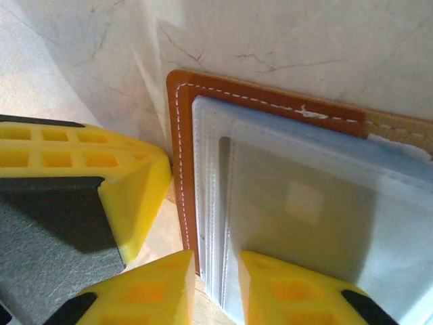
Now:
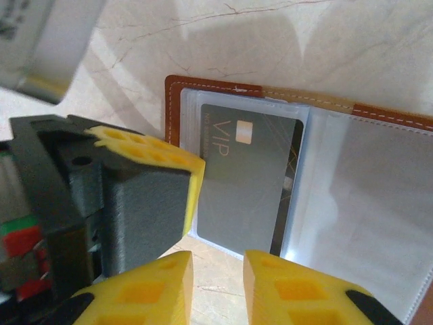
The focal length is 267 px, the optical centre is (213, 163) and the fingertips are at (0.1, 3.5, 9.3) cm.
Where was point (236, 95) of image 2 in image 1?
[303, 125]
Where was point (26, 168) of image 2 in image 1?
out of view
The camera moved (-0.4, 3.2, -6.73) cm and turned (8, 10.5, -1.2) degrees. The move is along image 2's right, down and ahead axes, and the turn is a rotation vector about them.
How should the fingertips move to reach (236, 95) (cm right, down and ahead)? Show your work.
Match in image 1: (303, 125)
Lens distortion: small
Corrected for the turn = (303, 125) rotated by (-8, -10.5, 1.2) degrees = (251, 165)
Disparity in y = 165 - 95 = 70 px
Pixels from centre = 165 - 163 = 2 px
Depth = (focal length · move down - pixels from centre · move ahead) / disparity = (267 · 3.2 - 2 · (-6.73)) / 70 = (854.4 - (-13.46)) / 70 = 867.86 / 70 = 12.4 cm
Right of the camera = (x - centre x) · depth / focal length = (236 - 213) · 12.4 / 267 = 1.1 cm
Down from the camera = (y - centre y) · depth / focal length = (95 - 163) · 12.4 / 267 = -3.2 cm
From the fingertips = (right, down, depth) - fingertips = (1.1, -3.2, 12.4) - (0.1, 3.5, 9.3) = (1.0, -6.7, 3.1) cm
Is that point where the fingertips would close? no
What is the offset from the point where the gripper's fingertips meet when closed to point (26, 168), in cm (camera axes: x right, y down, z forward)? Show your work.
Match in image 1: out of view, so can't triangulate
Depth ≈ 7.4 cm
Right of the camera = (x - centre x) · depth / focal length = (26 - 213) · 7.4 / 267 = -5.2 cm
Down from the camera = (y - centre y) · depth / focal length = (168 - 163) · 7.4 / 267 = 0.1 cm
From the fingertips = (right, down, depth) - fingertips = (-5.2, 0.1, 7.4) - (0.1, 3.5, 9.3) = (-5.3, -3.4, -1.9) cm
Is that point where the fingertips would close? no
